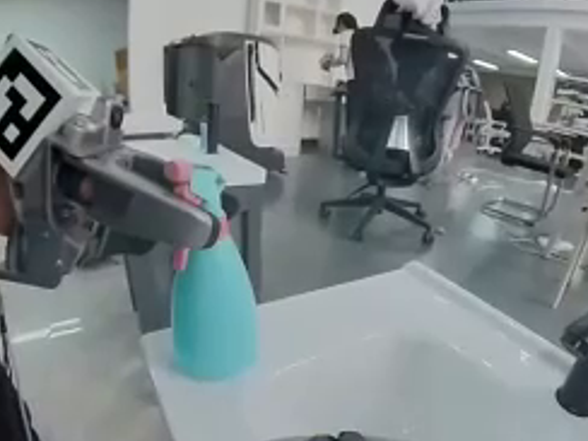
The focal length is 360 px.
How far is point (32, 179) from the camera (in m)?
0.193
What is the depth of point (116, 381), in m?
1.293
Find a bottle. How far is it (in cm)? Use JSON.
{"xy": [213, 290], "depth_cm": 30.2}
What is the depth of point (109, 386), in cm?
126.2
